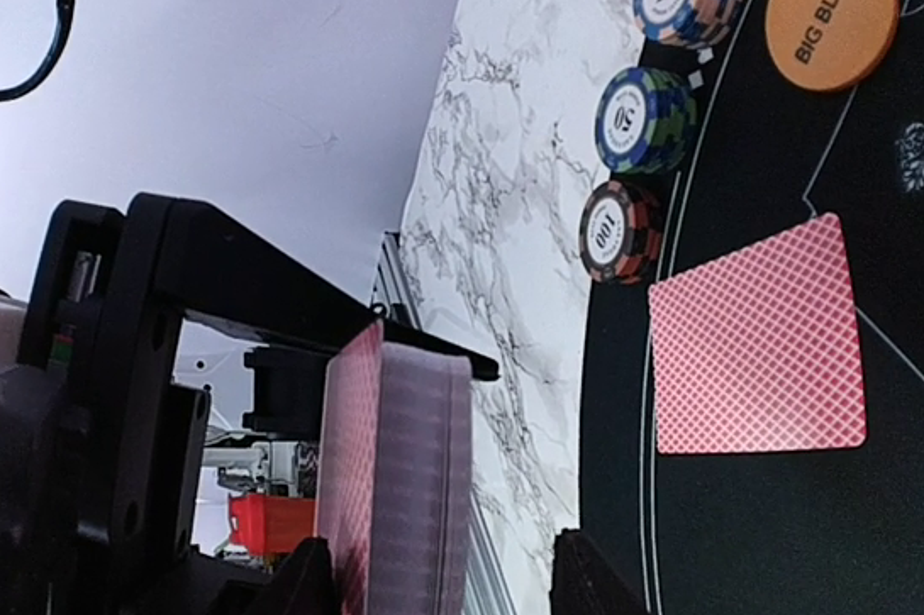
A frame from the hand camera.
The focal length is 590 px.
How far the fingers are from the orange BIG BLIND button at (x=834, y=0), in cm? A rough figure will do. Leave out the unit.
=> 17
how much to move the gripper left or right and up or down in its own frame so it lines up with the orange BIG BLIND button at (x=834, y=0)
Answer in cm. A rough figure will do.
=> right: 11, up: 10
